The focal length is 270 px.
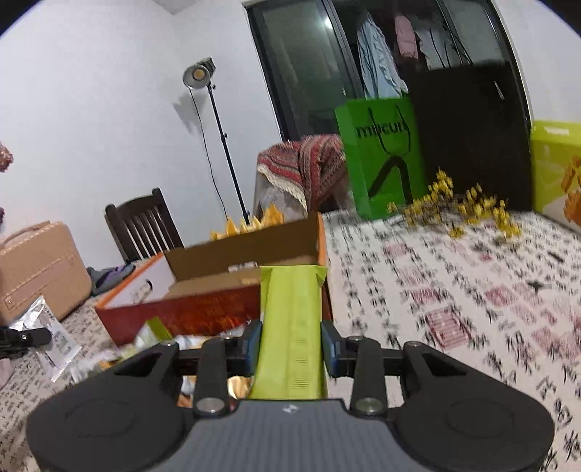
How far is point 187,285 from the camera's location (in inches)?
20.04

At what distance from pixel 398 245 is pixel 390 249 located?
0.056 feet

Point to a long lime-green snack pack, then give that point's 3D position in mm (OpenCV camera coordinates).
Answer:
[292,316], at (0, 30, 146)

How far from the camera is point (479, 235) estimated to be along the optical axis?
1.242ft

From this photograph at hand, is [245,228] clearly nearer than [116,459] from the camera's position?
No

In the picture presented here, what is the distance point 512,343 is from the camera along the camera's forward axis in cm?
17.5

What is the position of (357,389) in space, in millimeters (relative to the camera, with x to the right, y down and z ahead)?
(17, 33, 64)

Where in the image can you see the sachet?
(61, 352)

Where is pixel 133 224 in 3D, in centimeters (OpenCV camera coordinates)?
(-68.4, -16.1, 101.9)

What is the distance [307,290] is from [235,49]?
219.1 centimetres

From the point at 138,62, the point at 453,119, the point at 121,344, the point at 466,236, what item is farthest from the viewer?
the point at 138,62

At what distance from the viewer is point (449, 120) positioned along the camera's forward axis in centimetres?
44.5

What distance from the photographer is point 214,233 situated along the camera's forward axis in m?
0.608

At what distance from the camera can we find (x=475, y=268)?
0.990 ft

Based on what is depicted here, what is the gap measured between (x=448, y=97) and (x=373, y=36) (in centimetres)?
234.7

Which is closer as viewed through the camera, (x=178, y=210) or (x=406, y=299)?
(x=406, y=299)

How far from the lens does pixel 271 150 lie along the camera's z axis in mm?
1265

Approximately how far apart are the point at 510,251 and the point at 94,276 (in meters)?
0.968

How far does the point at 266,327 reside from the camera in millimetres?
139
